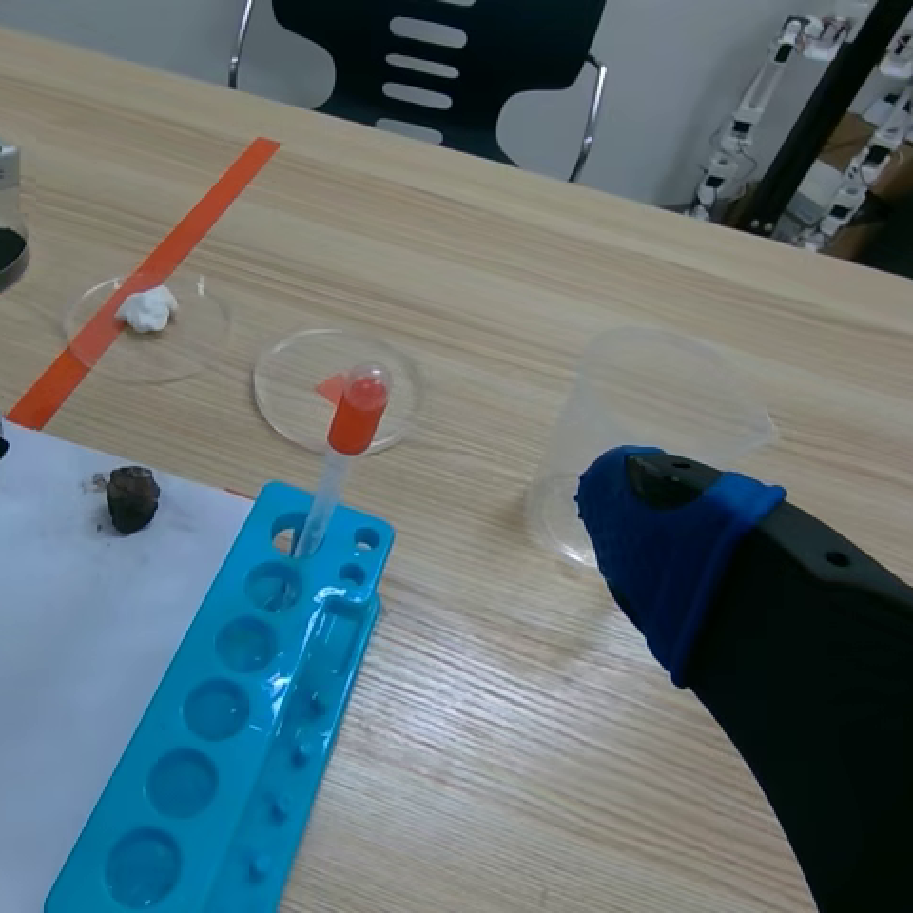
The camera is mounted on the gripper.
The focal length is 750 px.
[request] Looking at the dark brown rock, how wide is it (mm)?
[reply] 21 millimetres
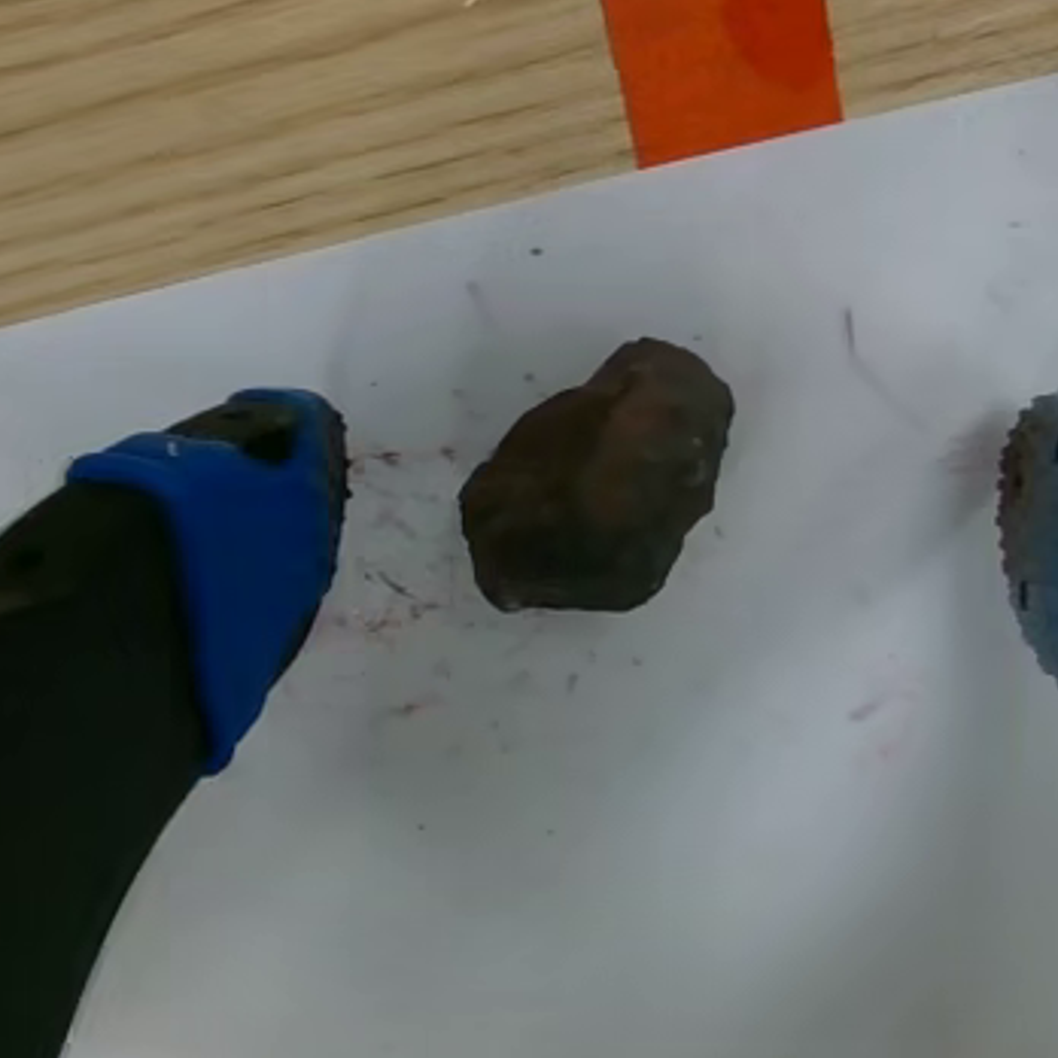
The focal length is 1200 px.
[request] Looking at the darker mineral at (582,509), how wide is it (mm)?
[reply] 20 millimetres
